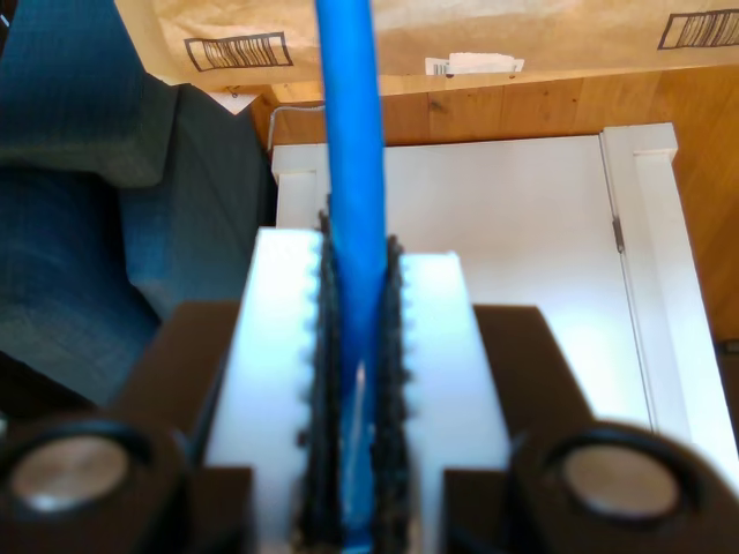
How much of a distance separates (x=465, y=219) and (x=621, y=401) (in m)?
0.63

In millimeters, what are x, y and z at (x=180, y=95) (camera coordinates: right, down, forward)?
(-352, -321, 1263)

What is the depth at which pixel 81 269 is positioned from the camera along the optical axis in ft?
3.44

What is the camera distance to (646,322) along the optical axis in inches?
69.65

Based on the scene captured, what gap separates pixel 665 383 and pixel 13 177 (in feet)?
4.73

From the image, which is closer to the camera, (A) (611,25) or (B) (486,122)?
(A) (611,25)

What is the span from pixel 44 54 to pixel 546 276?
126.5 cm

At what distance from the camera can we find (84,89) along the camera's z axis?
107.0 centimetres

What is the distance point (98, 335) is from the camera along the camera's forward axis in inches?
43.49

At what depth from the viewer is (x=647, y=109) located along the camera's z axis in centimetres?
198.9

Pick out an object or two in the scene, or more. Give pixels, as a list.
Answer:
- cable (352, 173)

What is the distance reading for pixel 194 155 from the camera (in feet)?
4.37

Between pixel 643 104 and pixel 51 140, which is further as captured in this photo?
pixel 643 104

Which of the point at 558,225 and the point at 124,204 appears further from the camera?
the point at 558,225

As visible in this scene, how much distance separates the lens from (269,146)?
85.21 inches

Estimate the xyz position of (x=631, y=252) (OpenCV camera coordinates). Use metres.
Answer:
(0.667, -0.059, 1.863)

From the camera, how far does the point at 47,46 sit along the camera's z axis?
111.9 cm

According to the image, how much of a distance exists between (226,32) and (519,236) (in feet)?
4.89
